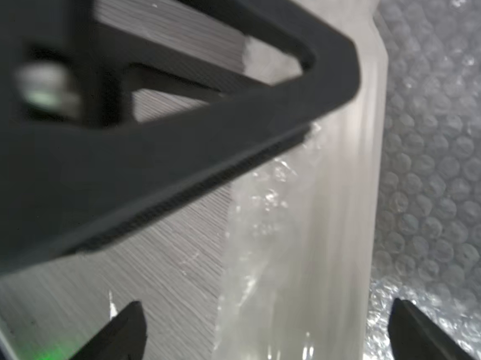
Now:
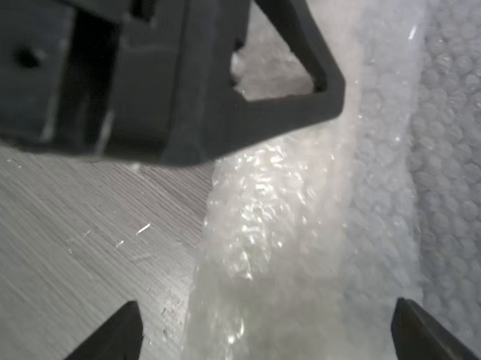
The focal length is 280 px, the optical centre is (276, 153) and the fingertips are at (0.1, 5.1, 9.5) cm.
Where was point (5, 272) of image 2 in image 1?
[134, 293]
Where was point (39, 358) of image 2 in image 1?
out of view
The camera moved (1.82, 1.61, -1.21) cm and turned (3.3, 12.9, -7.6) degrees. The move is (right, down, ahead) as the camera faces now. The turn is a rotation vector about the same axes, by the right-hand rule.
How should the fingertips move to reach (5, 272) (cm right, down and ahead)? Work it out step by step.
Same point in image 1: (134, 293)
Lens distortion: small, but non-square pixels can throw off triangulation
Depth ≈ 18.1 cm
Right of the camera ≈ -17.6 cm
Down from the camera ≈ 7.2 cm
Offset = (right, down, depth) - fingertips = (-17.6, 7.2, 18.1) - (0.1, 5.1, 9.5) = (-17.7, 2.1, 8.6) cm
Is that point where the fingertips would close? no
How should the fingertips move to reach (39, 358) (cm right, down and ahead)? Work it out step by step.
Same point in image 1: out of view, so can't triangulate
Depth ≈ 16.8 cm
Right of the camera ≈ -14.3 cm
Down from the camera ≈ 11.6 cm
Offset = (right, down, depth) - fingertips = (-14.3, 11.6, 16.8) - (0.1, 5.1, 9.5) = (-14.4, 6.5, 7.3) cm
Is that point where the fingertips would close? no
